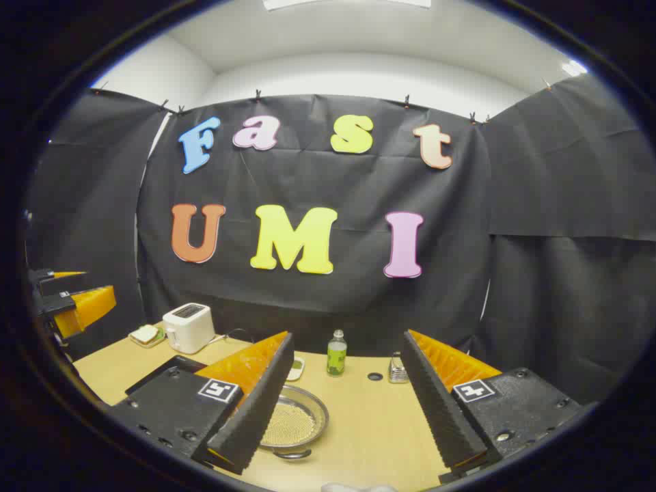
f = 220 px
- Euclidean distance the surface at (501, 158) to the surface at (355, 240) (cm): 88
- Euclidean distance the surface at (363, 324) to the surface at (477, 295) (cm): 57
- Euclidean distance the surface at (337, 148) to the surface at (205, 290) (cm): 97
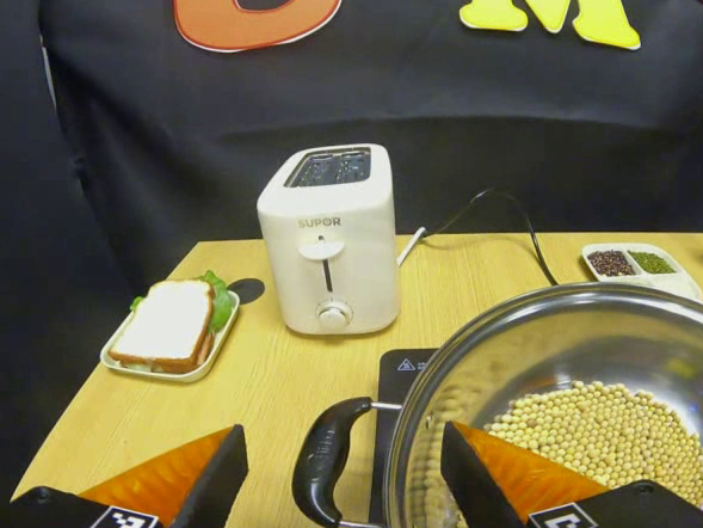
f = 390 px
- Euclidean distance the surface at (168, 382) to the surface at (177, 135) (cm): 42
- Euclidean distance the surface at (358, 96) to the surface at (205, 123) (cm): 23
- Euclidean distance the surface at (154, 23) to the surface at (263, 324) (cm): 55
